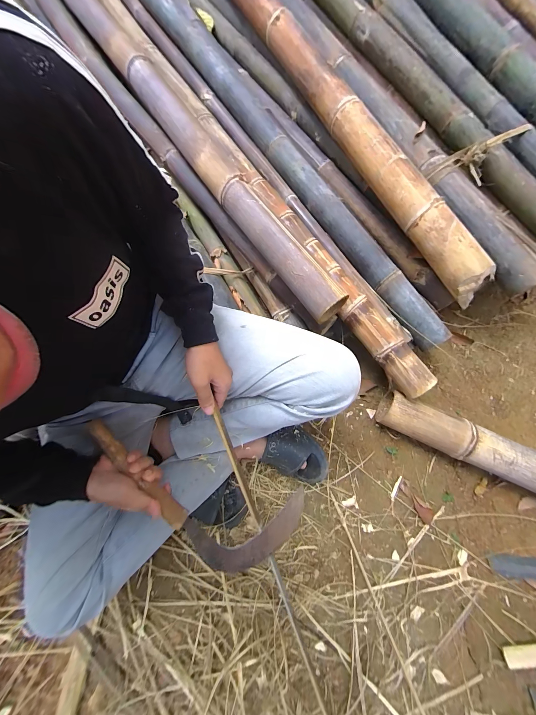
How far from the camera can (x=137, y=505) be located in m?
0.376

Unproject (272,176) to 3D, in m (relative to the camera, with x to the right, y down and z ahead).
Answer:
(0.011, -0.506, 0.724)

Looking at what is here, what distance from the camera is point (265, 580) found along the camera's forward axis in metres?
0.564

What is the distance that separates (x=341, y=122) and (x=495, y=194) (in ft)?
1.377

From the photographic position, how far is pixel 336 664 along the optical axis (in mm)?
540

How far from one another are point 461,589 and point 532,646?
0.143m

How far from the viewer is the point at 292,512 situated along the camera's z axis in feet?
1.387

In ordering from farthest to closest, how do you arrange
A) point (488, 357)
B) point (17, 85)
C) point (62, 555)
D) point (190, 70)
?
point (190, 70)
point (488, 357)
point (62, 555)
point (17, 85)

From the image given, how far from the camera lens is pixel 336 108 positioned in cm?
68.0

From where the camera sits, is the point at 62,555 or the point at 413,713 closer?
the point at 62,555

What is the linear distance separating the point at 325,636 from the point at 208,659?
245 mm

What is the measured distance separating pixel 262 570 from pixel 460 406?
2.074ft

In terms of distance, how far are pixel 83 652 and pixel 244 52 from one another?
66.53 inches

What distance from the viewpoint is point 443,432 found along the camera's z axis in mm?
571

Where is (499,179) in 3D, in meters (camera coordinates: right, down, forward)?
(0.529, -0.409, 0.594)

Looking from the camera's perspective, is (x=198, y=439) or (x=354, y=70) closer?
(x=198, y=439)

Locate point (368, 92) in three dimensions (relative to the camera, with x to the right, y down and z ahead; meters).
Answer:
(0.274, -0.725, 0.710)

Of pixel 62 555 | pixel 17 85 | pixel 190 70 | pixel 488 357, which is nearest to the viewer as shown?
pixel 17 85

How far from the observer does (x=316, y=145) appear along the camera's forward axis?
0.801 metres

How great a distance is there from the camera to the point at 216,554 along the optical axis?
0.416 meters

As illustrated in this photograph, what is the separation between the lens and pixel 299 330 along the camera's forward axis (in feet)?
1.449

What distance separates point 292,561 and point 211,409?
43.7cm
